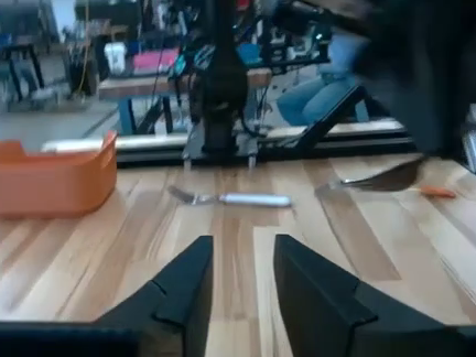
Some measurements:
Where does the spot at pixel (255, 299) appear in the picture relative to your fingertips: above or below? The spot at pixel (255, 299) appears below the fingertips in the picture.
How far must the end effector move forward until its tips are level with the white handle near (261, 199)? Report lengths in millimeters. Still 340 mm.
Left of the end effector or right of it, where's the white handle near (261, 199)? I'd say right.
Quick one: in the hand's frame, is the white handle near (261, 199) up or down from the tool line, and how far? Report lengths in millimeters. Shift 116 mm down.
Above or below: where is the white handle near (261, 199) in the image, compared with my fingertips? In the image, the white handle near (261, 199) is above the fingertips.
